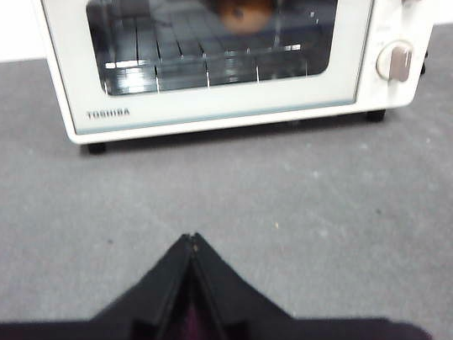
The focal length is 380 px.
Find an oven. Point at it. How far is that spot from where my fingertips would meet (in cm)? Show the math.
Where the fingertips would meet: pixel (193, 260), depth ≈ 12.3 cm
Oven: pixel (209, 102), depth ≈ 38.7 cm
Forward = object depth − fingertip depth = 38.7 − 12.3 = 26.4 cm
Right of the fingertips ≈ 1.9 cm
Down from the fingertips ≈ -9.7 cm
Distance = √(forward² + right² + down²) = √(26.4² + 1.9² + (-9.7)²) = 28.2 cm
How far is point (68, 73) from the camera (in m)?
0.355
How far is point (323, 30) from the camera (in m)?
0.362
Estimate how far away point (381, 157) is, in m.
0.378
